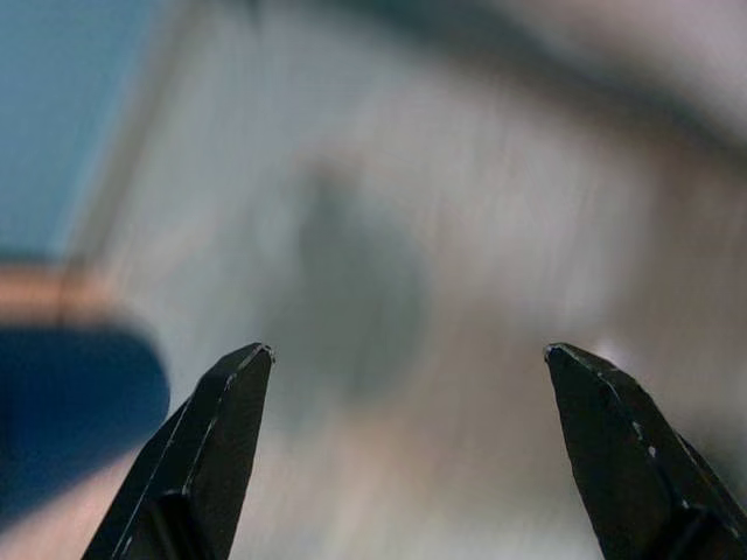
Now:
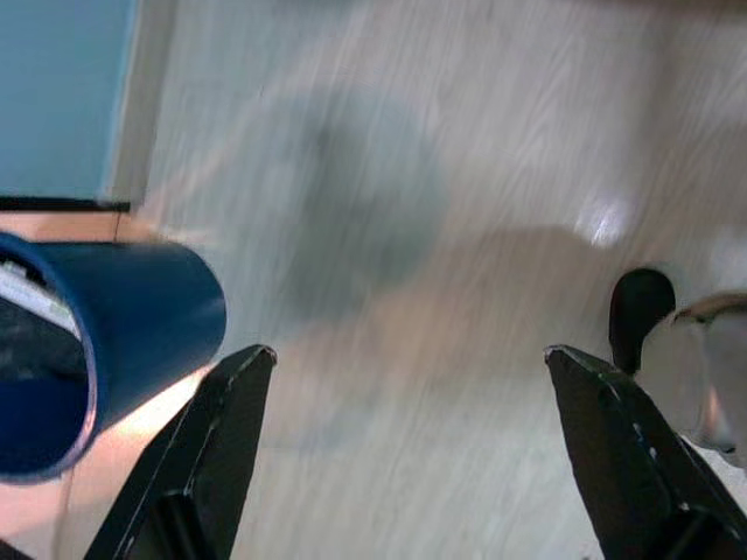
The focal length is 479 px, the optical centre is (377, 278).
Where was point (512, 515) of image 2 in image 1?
out of view
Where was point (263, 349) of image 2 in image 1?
on the gripper
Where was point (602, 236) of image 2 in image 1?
hidden
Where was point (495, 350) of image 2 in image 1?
[452, 493]
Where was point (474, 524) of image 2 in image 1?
out of view
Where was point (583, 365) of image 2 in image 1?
on the gripper
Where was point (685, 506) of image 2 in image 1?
on the gripper
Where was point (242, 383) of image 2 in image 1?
on the gripper
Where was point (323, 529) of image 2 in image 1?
out of view
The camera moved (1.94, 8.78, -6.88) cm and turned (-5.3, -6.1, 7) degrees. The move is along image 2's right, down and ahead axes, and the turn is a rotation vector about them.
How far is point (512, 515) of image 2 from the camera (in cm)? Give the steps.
Match in image 1: out of view, so can't triangulate
Depth by eye: about 65.8 cm
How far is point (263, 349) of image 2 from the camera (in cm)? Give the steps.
Match in image 1: it moves with the camera, so can't triangulate
Depth by eye: about 10.7 cm
